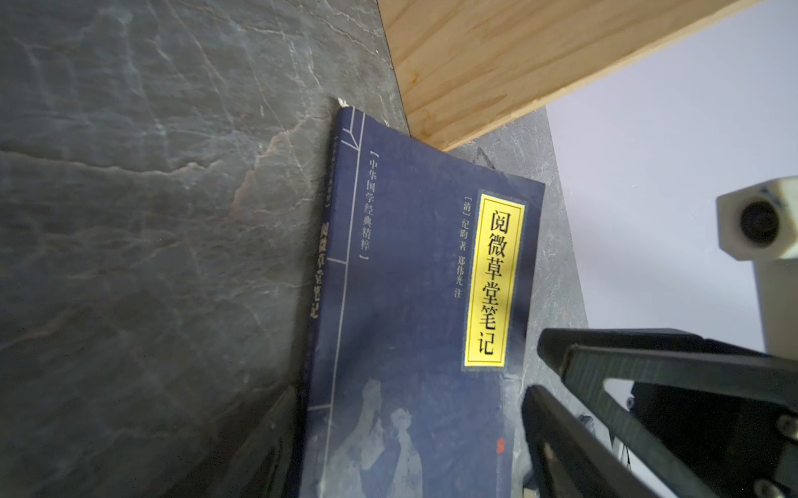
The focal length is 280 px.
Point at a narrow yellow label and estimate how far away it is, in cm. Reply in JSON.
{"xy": [500, 222], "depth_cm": 17.1}
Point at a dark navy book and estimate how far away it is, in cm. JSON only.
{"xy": [428, 242], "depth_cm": 14.3}
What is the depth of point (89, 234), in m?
0.072
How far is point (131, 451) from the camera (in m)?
0.071
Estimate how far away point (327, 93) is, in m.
0.133
